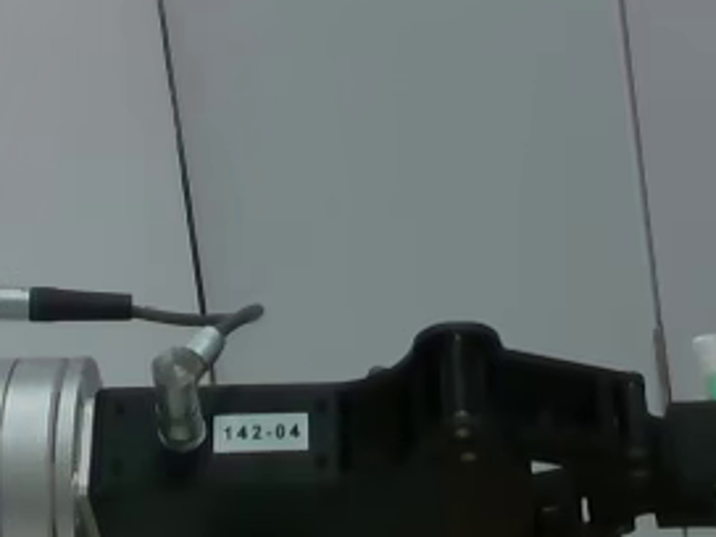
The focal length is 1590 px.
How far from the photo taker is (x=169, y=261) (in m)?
0.98

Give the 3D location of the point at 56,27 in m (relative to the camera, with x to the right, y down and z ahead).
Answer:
(-0.176, -0.140, 0.950)

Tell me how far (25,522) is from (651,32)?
39.1 centimetres

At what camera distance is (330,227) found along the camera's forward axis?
861 millimetres

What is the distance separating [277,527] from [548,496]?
0.06 meters

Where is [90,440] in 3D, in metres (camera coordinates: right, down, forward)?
(-0.058, 0.037, 0.346)

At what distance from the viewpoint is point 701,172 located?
0.63 m

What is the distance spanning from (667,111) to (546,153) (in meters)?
0.08

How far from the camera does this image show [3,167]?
93.1 centimetres

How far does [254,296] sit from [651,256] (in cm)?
33.6

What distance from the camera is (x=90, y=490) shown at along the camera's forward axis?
342 millimetres

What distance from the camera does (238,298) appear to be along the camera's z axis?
95.6cm

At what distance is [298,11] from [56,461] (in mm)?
554

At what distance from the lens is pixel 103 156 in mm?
962

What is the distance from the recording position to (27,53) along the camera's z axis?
3.085 feet

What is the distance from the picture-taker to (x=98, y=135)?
0.96 metres

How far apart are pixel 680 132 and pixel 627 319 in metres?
0.09

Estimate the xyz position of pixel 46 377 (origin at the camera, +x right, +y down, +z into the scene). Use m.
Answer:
(-0.068, 0.024, 0.350)
